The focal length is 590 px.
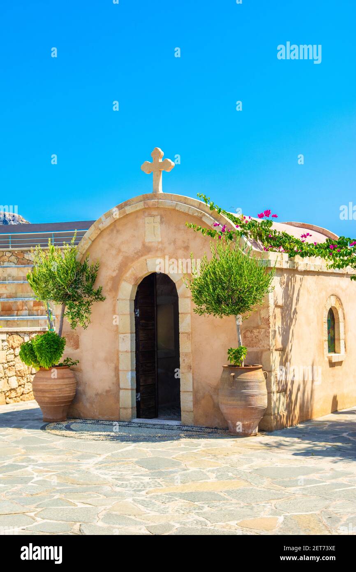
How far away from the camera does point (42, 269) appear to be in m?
10.2

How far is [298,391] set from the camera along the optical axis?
31.2 feet

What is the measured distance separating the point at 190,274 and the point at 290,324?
1786mm

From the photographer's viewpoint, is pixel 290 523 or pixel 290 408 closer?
pixel 290 523

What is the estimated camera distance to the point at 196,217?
9.32 meters

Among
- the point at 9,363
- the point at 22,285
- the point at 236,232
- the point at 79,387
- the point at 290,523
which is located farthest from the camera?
the point at 22,285

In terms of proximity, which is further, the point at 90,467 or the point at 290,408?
the point at 290,408

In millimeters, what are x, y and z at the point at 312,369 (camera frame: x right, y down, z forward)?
(2305, 1430, 10078)

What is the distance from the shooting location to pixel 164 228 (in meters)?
9.68

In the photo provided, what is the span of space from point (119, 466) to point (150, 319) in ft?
12.9

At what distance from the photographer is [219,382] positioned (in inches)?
349

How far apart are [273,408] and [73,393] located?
3.53 m

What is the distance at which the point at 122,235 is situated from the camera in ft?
33.2

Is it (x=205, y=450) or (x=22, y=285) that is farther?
(x=22, y=285)

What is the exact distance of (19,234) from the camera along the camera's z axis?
968 inches

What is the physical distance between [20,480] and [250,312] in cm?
404

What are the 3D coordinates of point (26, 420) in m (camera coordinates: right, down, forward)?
(-2.70, 2.39, 10.47)

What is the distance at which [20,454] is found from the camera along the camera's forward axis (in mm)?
7738

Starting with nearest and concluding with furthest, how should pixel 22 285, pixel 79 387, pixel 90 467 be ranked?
pixel 90 467 < pixel 79 387 < pixel 22 285

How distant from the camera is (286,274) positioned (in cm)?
941

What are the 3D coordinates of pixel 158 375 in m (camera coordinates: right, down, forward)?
(-0.38, 1.70, 11.19)

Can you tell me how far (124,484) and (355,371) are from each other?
275 inches

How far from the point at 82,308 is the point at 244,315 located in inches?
120
